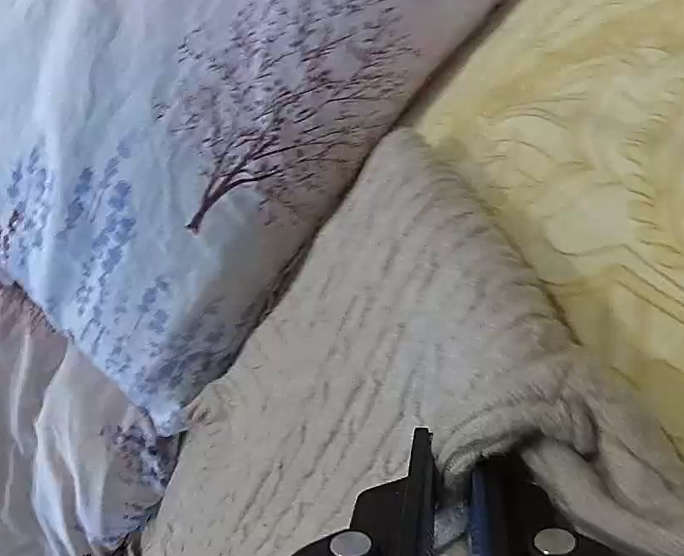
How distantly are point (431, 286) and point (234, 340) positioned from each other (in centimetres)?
17.2

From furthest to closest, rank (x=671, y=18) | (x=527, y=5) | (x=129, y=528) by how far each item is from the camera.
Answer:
(x=129, y=528) > (x=527, y=5) > (x=671, y=18)

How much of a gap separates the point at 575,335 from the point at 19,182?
0.307 meters

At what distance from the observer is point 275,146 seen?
232 mm

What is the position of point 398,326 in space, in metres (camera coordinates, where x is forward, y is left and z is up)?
(0.150, -0.016, -0.014)

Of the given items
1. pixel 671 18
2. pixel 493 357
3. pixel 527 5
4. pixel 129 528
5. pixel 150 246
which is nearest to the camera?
pixel 493 357

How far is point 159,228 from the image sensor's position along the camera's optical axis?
0.252m

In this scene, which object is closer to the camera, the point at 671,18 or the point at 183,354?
the point at 671,18

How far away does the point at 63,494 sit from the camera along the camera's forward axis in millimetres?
346

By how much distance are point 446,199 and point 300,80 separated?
0.336ft

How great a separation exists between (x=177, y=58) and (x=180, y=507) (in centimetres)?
26.2

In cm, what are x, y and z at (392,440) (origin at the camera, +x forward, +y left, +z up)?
(13.9, -1.3, -4.5)

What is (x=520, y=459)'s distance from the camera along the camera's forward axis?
0.301ft

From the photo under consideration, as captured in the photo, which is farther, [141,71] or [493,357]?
[141,71]

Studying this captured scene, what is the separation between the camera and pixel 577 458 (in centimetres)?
8.6

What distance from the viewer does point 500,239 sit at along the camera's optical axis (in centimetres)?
13.7

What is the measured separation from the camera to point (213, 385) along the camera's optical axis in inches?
11.18

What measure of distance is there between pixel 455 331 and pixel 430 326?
0.013 meters

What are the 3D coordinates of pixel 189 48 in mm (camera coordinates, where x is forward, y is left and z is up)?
(214, 74, 104)

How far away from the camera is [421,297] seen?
143 mm

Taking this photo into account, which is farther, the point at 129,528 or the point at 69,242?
the point at 129,528

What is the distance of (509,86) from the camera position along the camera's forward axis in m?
0.184

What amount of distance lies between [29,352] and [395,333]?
12.73 inches
